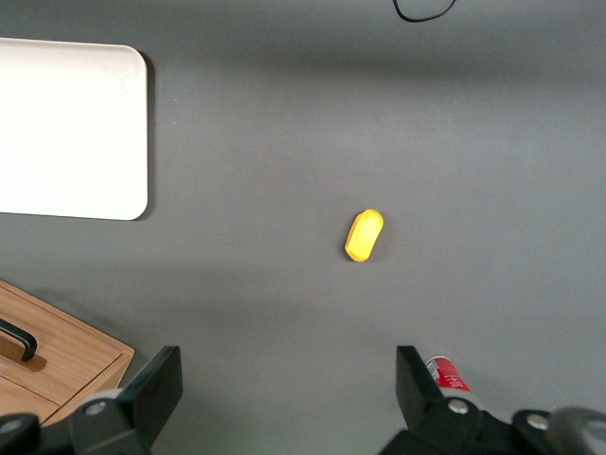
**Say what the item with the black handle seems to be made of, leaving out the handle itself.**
It seems to be made of light brown wood.

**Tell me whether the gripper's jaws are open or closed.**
The gripper's jaws are open, with a wide gap between them.

**For my depth test, please say which of the spot at 369,136 and the spot at 538,414 is the farther object.**
the spot at 369,136

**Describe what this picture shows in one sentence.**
A small yellow object lies on a plain grey surface, with a white rounded-corner panel at the upper left, a wooden piece with a black handle at the lower left, a red can partly hidden at the lower right, and black gripper parts along the bottom edge.

